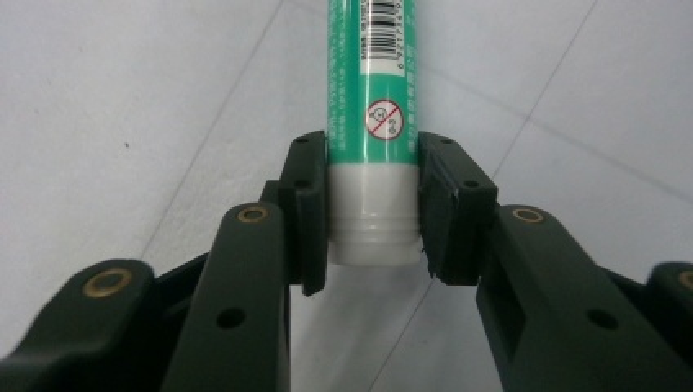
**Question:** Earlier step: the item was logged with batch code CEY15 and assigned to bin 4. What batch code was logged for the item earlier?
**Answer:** Batch code CEY15

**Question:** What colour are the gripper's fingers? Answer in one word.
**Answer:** Black

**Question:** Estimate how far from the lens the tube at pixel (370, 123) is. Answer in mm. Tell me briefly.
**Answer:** Around 81 mm.

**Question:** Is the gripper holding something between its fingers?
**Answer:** Yes, the gripper is holding a tube-shaped object.

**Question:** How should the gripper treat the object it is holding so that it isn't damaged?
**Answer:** Grip it gently without crushing it.

